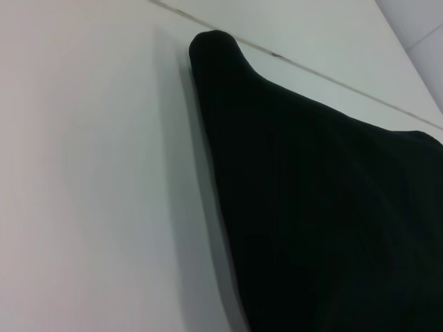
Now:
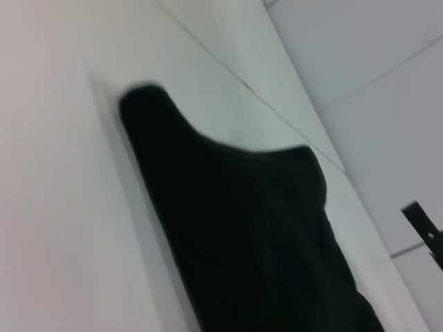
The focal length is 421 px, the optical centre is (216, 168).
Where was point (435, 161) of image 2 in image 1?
out of view
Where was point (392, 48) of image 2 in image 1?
out of view
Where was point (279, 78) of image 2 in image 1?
[341, 14]
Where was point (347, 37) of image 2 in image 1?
out of view
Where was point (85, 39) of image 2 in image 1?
out of view
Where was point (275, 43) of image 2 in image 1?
out of view
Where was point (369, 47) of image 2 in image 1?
out of view
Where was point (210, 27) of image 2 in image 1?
out of view
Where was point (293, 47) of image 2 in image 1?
out of view
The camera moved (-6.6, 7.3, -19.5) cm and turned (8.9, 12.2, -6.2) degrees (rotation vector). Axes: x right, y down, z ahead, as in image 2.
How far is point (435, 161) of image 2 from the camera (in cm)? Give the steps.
In image 1: out of view, so can't triangulate
Depth by eye ~ 88.2 cm
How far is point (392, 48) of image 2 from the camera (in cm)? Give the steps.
In image 1: out of view, so can't triangulate
Depth by eye ~ 99.0 cm
